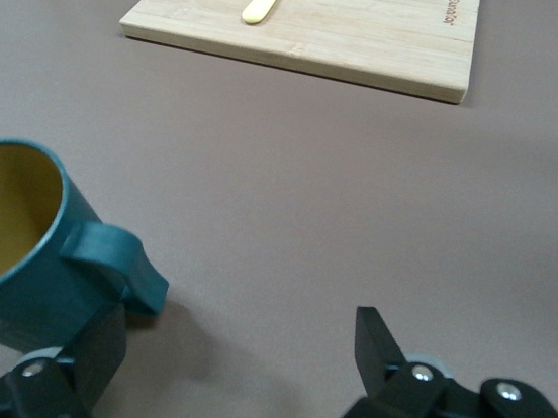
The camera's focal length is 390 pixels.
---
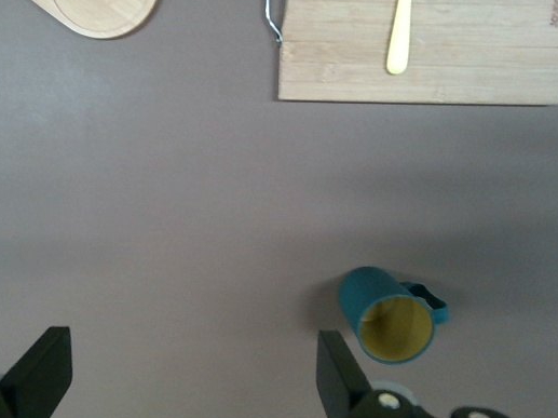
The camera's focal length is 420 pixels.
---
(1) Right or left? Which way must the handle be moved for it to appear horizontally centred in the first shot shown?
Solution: right
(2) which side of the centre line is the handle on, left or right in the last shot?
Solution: right
